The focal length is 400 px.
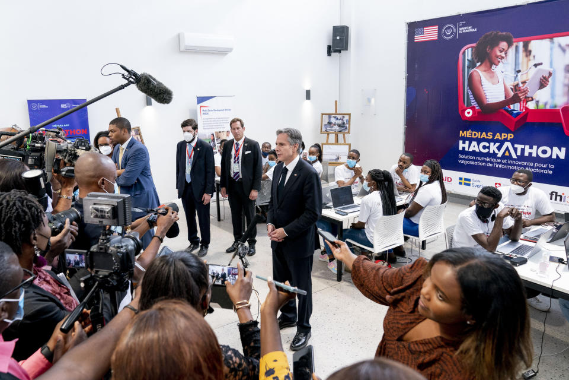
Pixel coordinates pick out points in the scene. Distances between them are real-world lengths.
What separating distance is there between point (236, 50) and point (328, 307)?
5.96 metres

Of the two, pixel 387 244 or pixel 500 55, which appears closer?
pixel 387 244

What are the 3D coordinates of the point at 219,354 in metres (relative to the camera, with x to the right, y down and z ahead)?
(-0.15, 0.39, 0.95)

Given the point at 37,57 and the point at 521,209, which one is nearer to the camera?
the point at 521,209

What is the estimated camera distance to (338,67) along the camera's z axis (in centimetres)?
994

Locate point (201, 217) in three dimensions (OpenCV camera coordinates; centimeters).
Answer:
(-108, 36, 522)

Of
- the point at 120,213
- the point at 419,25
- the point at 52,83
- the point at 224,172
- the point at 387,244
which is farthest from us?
the point at 419,25

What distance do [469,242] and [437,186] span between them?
1410 millimetres

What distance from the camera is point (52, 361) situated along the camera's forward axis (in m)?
1.23

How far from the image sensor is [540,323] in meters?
3.55

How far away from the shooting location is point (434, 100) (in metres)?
8.01

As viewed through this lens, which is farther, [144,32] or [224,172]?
[144,32]

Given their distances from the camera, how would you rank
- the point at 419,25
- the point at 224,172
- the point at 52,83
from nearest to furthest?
the point at 224,172, the point at 52,83, the point at 419,25

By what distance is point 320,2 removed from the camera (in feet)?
30.4

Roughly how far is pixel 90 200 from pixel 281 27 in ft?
26.2

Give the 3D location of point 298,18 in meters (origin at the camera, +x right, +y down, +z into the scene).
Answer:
(0.31, -3.80, 8.97)

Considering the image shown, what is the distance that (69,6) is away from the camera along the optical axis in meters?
6.25

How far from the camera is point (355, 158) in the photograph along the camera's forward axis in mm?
6133

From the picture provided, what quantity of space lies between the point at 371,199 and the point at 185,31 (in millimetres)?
5163

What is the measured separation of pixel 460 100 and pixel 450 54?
895 mm

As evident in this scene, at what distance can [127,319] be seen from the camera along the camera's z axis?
131 cm

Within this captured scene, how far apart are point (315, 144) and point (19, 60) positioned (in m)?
4.73

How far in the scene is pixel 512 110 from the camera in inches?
272
